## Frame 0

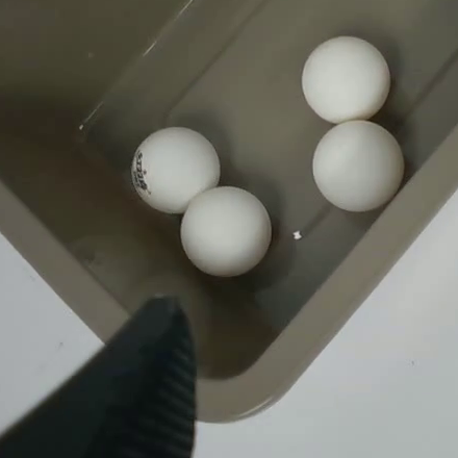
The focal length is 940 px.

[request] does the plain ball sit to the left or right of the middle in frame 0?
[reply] Right
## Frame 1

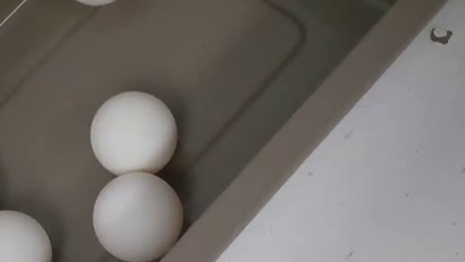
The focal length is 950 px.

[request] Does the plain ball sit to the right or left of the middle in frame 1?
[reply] Left
